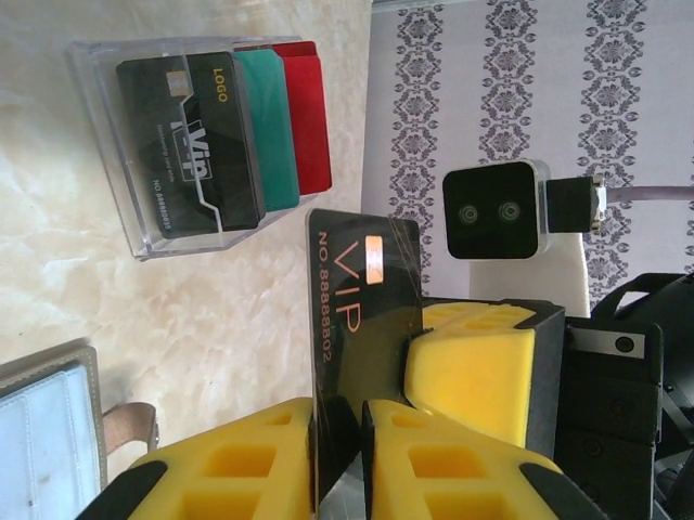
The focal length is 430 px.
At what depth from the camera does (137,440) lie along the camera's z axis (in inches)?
9.03

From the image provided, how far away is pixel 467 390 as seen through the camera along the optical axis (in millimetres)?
114

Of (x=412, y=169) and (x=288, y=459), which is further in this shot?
(x=412, y=169)

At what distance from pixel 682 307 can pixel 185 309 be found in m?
0.269

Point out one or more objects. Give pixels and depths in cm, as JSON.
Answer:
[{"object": "black card", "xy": [190, 141], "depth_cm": 21.5}, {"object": "dark card", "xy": [362, 313], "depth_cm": 9.4}]

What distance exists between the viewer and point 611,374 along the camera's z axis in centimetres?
15.6

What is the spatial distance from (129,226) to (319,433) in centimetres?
18.4

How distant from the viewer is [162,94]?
20.5cm

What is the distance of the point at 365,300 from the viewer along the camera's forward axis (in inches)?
3.75

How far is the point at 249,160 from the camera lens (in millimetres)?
223

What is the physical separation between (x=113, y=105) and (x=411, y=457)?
0.696 feet

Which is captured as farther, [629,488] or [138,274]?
[138,274]

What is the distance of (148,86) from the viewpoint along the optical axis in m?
0.203

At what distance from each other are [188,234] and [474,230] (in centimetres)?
15.0

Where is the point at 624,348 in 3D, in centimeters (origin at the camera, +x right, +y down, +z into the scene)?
(10.5, 3.1, 15.6)

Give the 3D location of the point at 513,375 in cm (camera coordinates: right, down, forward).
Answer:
(4.7, 3.0, 11.5)

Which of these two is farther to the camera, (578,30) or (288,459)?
(578,30)

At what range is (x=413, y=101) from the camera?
669 mm
